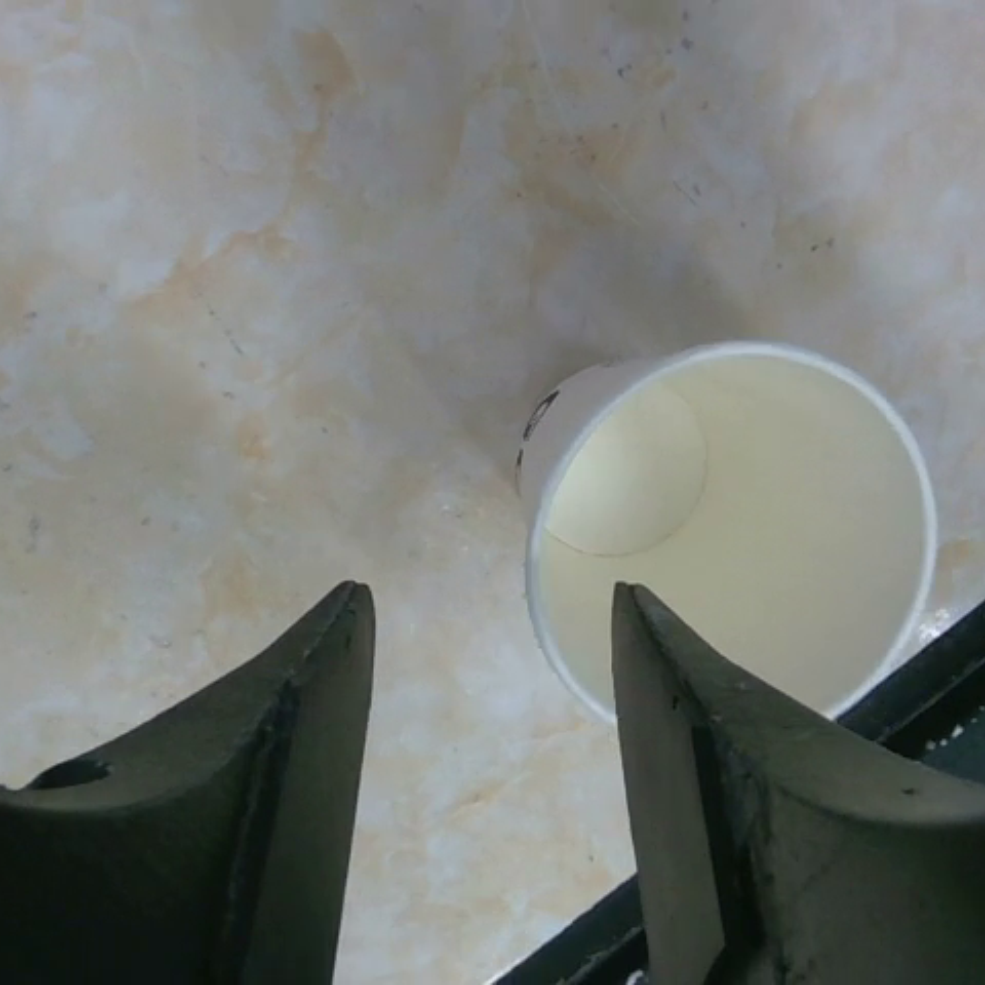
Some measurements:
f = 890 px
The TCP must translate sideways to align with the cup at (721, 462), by 7.2 cm right.
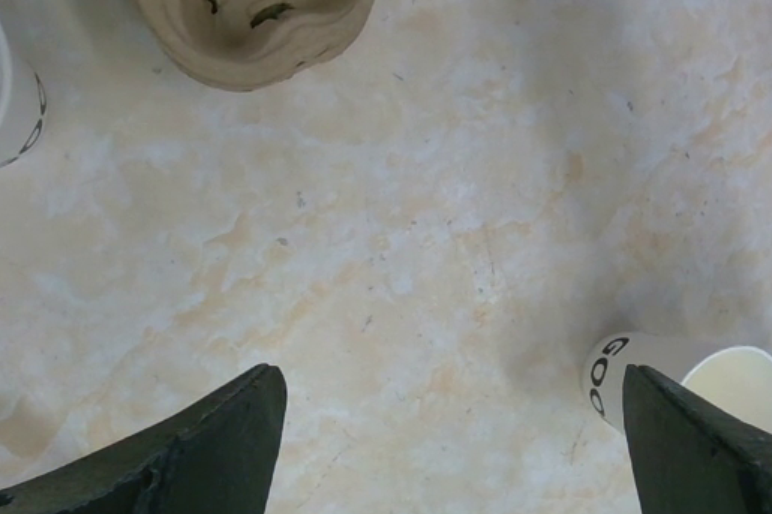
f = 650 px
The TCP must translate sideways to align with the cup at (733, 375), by 16.7 cm right.
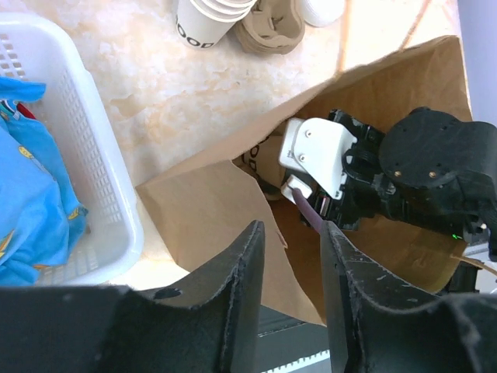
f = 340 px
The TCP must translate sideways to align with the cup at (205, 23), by 10.9 cm left.
